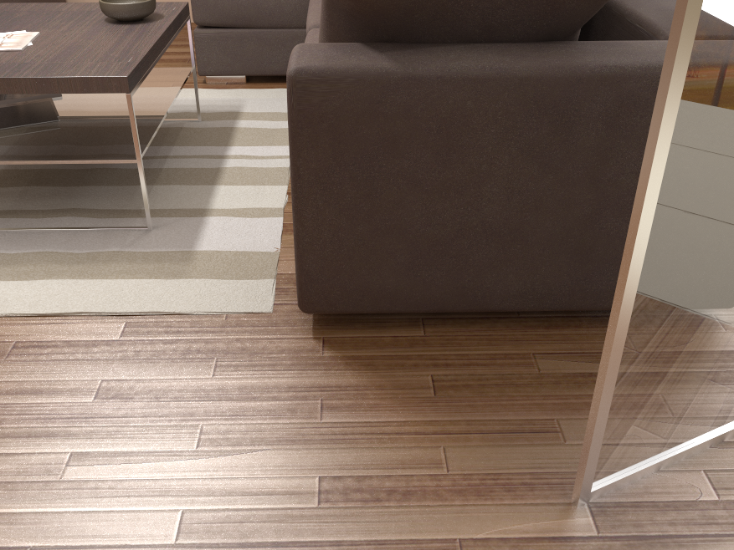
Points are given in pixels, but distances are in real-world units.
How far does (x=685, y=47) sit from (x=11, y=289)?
200 centimetres

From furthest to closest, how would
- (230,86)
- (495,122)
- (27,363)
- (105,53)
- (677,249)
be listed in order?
(230,86) > (105,53) > (27,363) > (495,122) > (677,249)

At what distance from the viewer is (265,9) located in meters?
3.81

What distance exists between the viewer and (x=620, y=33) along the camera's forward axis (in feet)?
7.44

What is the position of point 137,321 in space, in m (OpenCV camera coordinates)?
(-0.67, 0.13, 2.15)

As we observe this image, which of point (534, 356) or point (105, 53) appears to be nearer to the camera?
point (534, 356)

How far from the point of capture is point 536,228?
76.6 inches

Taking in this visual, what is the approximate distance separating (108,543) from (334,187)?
95cm

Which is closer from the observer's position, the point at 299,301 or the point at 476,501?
the point at 476,501

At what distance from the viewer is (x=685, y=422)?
1650 mm

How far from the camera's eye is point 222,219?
2.68 meters

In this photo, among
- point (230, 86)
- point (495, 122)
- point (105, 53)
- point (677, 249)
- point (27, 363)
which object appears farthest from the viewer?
point (230, 86)

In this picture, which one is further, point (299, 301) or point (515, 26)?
point (299, 301)

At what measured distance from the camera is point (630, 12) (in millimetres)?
2232

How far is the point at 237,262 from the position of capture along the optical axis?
95.7 inches

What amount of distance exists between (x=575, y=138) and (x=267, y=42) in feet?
8.24

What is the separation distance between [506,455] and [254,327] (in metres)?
0.81

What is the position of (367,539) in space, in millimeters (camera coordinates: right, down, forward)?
(1, 536, 1514)

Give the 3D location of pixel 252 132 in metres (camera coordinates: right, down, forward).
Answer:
(-0.53, -0.66, 3.42)

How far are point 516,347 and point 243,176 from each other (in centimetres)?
144

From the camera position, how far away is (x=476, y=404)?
1.86 meters

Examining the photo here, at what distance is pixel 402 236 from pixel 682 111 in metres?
0.89

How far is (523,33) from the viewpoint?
188cm
